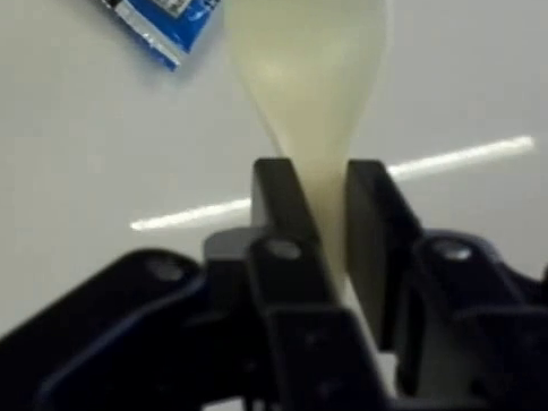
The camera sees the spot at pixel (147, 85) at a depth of 0.30 meters.
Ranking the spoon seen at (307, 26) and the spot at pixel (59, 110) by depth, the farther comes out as the spot at pixel (59, 110).
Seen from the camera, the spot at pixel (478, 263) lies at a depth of 0.13 meters.
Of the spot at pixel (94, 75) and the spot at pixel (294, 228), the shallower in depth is the spot at pixel (294, 228).
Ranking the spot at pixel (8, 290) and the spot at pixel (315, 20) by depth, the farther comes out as the spot at pixel (8, 290).
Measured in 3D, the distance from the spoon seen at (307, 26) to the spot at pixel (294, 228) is 0.07 meters.
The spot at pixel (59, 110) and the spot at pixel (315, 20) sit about 0.13 meters from each other.
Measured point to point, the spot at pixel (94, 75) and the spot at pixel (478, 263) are 0.20 meters apart.
